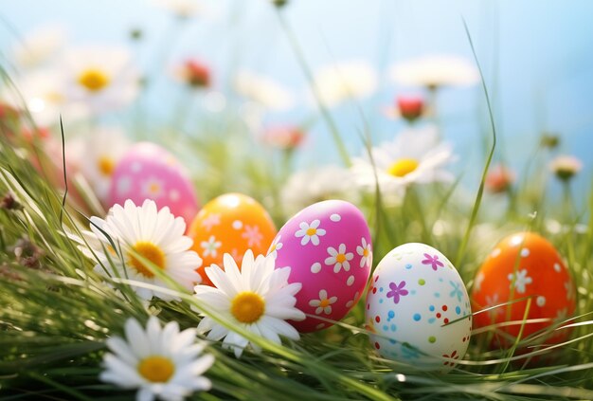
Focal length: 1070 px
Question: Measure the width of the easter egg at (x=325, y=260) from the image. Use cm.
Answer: Looks like 4.4 cm.

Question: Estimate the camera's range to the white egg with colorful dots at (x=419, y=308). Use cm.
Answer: That's 45.4 cm.

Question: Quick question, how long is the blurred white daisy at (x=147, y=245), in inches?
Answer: close to 2.1 in

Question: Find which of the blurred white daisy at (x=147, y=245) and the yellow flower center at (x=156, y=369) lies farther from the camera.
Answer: The blurred white daisy is deeper.

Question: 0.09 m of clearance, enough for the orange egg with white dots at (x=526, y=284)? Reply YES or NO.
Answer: YES.

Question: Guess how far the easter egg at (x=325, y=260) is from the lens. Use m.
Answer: It's roughly 0.458 m from the lens.

